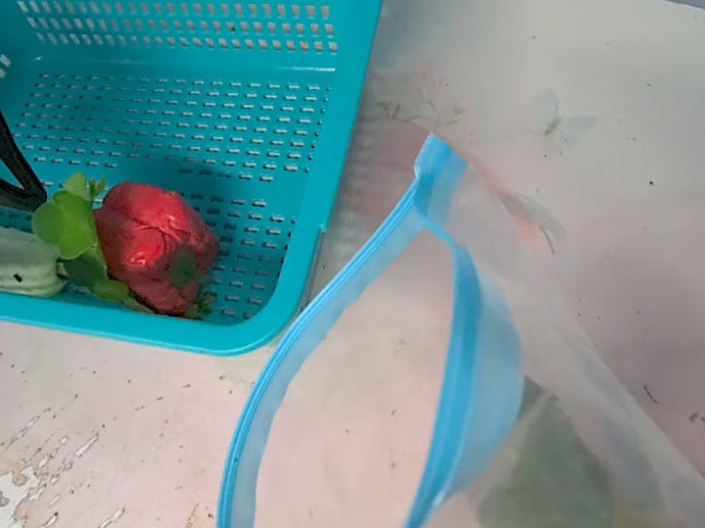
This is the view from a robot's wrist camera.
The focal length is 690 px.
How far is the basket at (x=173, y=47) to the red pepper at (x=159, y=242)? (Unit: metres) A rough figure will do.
0.19
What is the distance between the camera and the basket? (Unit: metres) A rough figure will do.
0.51
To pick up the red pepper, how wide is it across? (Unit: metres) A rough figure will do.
0.07
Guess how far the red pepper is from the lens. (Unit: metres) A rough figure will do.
0.39
